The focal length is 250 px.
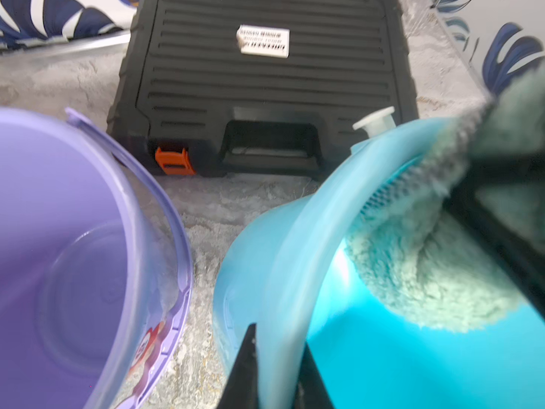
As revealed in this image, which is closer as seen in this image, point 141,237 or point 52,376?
point 141,237

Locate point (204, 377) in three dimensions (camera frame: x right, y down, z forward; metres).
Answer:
(-0.072, 0.173, 0.275)

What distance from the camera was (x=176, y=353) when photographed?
0.281 meters

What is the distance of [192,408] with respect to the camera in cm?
26.7

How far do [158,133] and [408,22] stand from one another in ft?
1.623

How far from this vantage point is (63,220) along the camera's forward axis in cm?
26.1

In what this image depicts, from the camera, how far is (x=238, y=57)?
300 millimetres

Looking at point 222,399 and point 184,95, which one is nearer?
point 222,399

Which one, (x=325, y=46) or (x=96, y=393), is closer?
(x=96, y=393)

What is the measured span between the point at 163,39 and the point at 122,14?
16.7 cm

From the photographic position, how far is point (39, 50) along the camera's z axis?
0.393 metres

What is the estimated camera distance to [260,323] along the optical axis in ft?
0.248

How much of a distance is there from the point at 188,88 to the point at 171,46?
2.29 inches

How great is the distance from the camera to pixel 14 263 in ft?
0.821

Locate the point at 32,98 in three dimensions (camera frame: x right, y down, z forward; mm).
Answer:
(-352, -146, 372)

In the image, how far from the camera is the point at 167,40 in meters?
0.296

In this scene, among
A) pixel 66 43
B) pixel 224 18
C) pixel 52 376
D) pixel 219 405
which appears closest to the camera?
pixel 219 405

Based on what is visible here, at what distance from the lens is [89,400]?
118 millimetres

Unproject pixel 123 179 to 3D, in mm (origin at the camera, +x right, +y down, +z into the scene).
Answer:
(-86, -14, 147)

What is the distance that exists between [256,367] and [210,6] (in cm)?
37.7

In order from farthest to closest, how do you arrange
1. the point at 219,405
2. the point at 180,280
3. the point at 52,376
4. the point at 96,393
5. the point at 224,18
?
the point at 224,18 → the point at 52,376 → the point at 180,280 → the point at 96,393 → the point at 219,405

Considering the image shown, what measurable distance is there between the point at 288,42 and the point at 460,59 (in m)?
0.374

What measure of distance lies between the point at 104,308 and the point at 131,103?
0.213 metres
